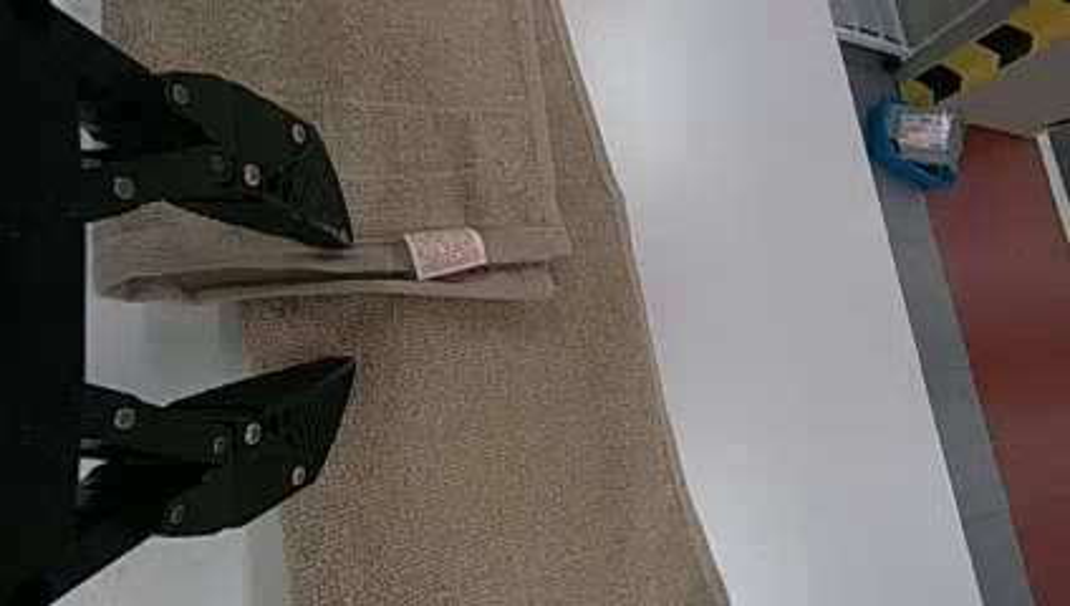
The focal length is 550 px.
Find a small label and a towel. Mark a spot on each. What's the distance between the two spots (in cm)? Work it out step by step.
Small label: pixel (447, 251), depth: about 22.2 cm
Towel: pixel (410, 77), depth: about 23.6 cm
Offset across the image: about 7.9 cm
Depth offset = 23.6 - 22.2 = 1.4 cm
Total distance = sqrt(offset across the image^2 + depth offset^2) = sqrt(7.9^2 + 1.4^2) = 8.0 cm
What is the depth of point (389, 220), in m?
0.219
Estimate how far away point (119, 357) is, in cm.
18.1
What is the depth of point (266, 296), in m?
0.195
